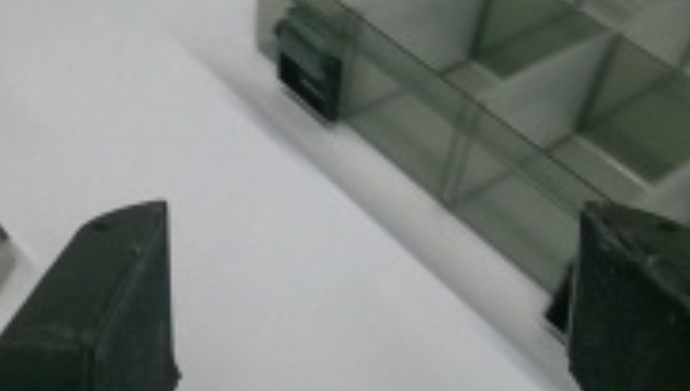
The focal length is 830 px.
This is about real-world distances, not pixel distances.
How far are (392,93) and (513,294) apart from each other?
67mm

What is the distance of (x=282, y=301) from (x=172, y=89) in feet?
0.311

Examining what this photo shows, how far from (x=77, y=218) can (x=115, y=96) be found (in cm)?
5.5

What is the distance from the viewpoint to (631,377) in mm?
88

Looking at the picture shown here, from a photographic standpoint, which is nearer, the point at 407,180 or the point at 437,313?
the point at 437,313

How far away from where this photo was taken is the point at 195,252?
0.225 metres

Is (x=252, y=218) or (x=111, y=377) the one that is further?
(x=252, y=218)

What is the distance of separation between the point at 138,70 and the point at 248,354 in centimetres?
12.0

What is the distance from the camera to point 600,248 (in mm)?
94

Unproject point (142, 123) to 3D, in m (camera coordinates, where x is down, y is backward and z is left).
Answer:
(-0.023, -0.260, 0.065)

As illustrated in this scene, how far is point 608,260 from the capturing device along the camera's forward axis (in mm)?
92

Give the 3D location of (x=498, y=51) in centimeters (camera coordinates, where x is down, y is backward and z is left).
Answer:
(-5.0, -29.1, -5.3)

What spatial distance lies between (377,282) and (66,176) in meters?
0.096

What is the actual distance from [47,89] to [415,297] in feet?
0.455

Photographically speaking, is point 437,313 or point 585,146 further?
point 585,146

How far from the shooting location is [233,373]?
20.0 centimetres

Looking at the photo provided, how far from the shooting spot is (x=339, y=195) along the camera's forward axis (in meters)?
0.248

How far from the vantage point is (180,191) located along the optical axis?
24.1cm

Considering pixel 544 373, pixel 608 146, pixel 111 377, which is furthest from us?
pixel 608 146

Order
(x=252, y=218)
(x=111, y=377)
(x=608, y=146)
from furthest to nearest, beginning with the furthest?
1. (x=608, y=146)
2. (x=252, y=218)
3. (x=111, y=377)

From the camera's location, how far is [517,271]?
0.774 feet

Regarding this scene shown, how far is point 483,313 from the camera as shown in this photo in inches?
8.81

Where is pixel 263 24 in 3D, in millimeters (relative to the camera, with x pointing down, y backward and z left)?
(-59, -285, 28)
